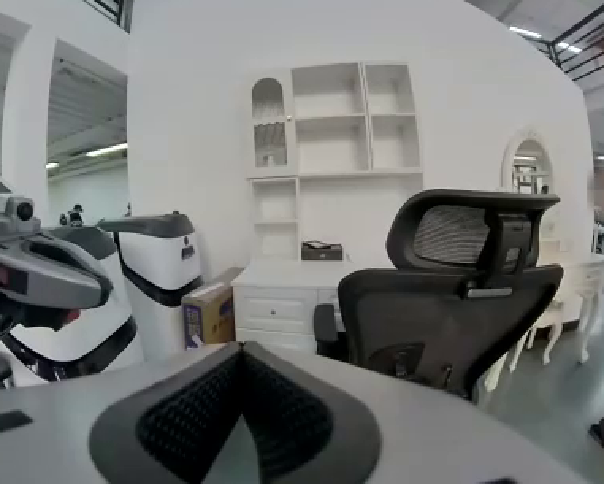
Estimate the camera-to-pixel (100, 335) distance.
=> The range from the camera to pixel (100, 335) is 61.6 centimeters.
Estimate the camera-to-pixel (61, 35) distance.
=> From the viewpoint of this photo, pixel (61, 35) is 73.1 centimeters away.
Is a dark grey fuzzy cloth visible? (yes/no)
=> no
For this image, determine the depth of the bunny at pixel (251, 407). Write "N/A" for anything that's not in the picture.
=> N/A
